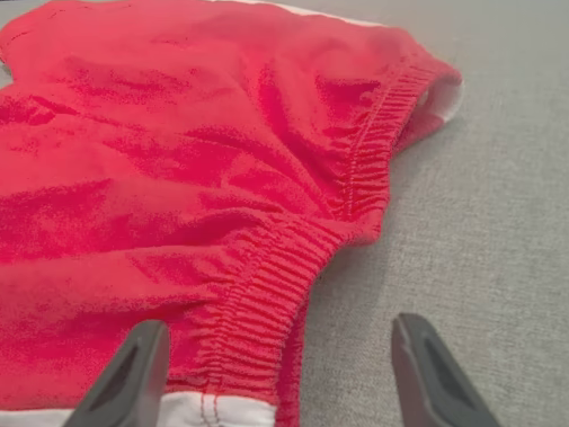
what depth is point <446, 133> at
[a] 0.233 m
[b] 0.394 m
a
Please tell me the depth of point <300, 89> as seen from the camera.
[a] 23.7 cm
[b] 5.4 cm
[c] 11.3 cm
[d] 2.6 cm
a
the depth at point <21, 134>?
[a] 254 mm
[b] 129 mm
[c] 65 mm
a
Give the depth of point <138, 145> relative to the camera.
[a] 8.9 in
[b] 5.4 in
a
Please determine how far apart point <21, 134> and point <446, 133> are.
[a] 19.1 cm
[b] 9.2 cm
a
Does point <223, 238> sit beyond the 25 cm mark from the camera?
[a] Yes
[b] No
b
